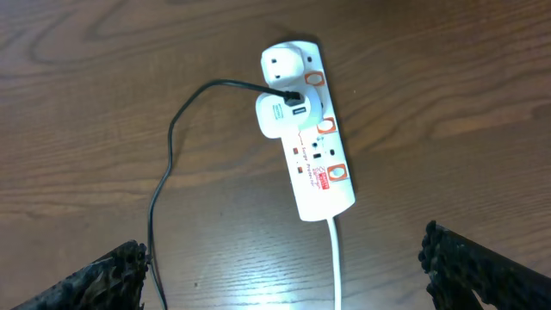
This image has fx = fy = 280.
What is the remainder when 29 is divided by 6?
The remainder is 5.
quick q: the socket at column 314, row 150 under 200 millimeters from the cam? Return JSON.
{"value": false}
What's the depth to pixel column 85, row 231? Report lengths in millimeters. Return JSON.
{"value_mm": 399}
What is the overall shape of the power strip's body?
It is a long, narrow rectangle with rounded corners.
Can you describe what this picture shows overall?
A white power strip lies on a brown wood-grain surface, with white plugs or adapters in it and a black cable connected to one of them. A white cord leaves the strip toward the bottom of the picture. Dark textured gripper fingers show at the lower left and right edges.
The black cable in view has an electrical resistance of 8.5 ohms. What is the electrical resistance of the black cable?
8.5 ohms
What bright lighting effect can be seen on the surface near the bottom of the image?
A glare or light reflection
